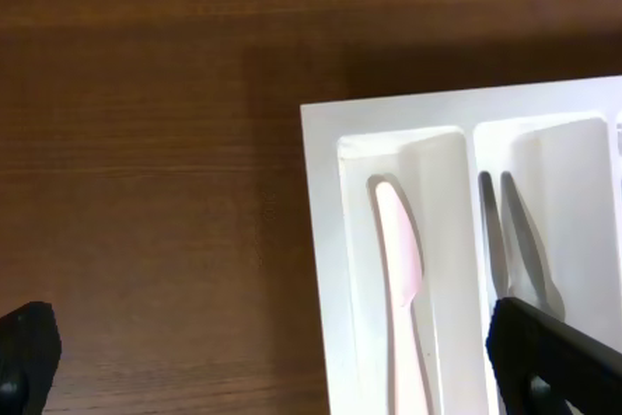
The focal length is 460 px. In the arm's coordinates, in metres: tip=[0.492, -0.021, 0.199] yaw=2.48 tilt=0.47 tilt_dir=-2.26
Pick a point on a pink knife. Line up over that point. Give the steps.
Pink knife: pixel (401, 276)
Going straight down, the gripper lands at: (271, 220)
Error right in the picture ≈ 0.086 m
Error up in the picture ≈ -0.038 m
Picture right, in the arm's axes = (cos(yaw), sin(yaw)) = (cos(2.48), sin(2.48)) = (-0.789, 0.614)
Picture up, in the arm's axes = (-sin(yaw), cos(yaw)) = (-0.614, -0.789)
Move = error right * picture right + error up * picture up = 0.086 * (-0.789, 0.614) + (-0.038) * (-0.614, -0.789) = (-0.045, 0.083) m
New position = tip + move = (0.492, -0.021) + (-0.045, 0.083) = (0.447, 0.062) m
Length of the move = sqrt((-0.045)^2 + 0.083^2) = 0.094 m
Lined up before the move (within 0.02 m)? 0.094 >= 0.02, so no
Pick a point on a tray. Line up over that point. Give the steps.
Tray: pixel (321, 233)
Going straight down, the gripper lands at: (271, 220)
Error right in the picture ≈ 0.027 m
Error up in the picture ≈ -0.003 m
Picture right, in the arm's axes = (cos(yaw), sin(yaw)) = (cos(2.48), sin(2.48)) = (-0.789, 0.614)
Picture up, in the arm's axes = (-sin(yaw), cos(yaw)) = (-0.614, -0.789)
Move = error right * picture right + error up * picture up = 0.027 * (-0.789, 0.614) + (-0.003) * (-0.614, -0.789) = (-0.019, 0.019) m
New position = tip + move = (0.492, -0.021) + (-0.019, 0.019) = (0.473, -0.002) m
Length of the move = sqrt((-0.019)^2 + 0.019^2) = 0.027 m
Lined up before the move (within 0.02 m)? 0.027 >= 0.02, so no
